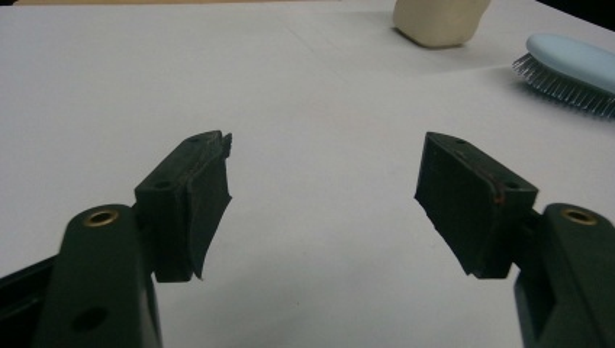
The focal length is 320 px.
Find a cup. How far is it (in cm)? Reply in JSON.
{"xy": [438, 19], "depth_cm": 33.0}
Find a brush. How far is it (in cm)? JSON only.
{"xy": [570, 68], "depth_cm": 26.5}
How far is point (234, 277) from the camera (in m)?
0.14
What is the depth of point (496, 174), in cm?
8.0
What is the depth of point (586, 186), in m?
0.21
